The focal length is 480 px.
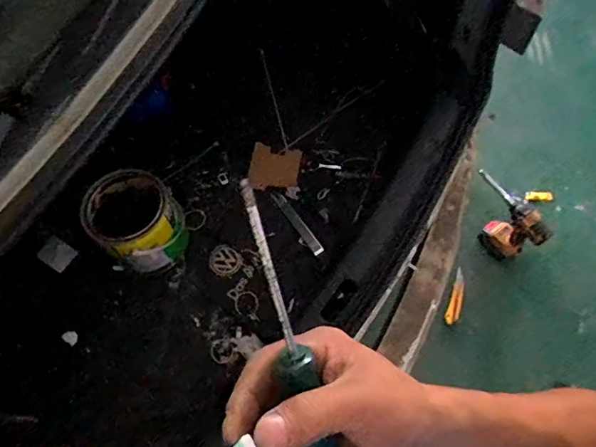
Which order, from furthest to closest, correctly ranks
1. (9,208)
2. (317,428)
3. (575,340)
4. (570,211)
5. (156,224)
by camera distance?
1. (575,340)
2. (570,211)
3. (156,224)
4. (9,208)
5. (317,428)

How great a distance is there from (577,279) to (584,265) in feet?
0.156

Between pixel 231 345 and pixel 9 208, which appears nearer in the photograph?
pixel 9 208

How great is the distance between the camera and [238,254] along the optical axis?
1.002 m

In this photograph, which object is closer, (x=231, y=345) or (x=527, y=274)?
(x=231, y=345)

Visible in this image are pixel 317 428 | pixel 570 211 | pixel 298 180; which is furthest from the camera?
pixel 570 211

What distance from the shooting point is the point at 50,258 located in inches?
38.86

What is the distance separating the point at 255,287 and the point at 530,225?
76.2 centimetres

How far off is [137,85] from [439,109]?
0.642 m

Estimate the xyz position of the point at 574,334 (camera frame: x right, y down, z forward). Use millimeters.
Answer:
(915, 366, 1574)

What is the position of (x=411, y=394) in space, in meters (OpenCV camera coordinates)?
(0.065, 0.098, 0.272)

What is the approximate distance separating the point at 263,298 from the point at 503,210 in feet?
2.465

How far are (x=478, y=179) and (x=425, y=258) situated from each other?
16.83 inches

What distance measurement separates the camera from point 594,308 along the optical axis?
4.981 feet

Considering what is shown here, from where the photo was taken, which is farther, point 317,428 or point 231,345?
point 231,345

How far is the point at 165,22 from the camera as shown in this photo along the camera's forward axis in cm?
45.3

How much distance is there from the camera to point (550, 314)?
5.103ft

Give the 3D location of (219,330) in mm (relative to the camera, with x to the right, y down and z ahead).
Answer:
(-156, 213, 948)

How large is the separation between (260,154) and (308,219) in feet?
0.616

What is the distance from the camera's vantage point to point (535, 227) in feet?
4.164

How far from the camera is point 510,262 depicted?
1445 mm

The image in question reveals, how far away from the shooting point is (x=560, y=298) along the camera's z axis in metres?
1.521

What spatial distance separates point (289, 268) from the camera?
3.294ft
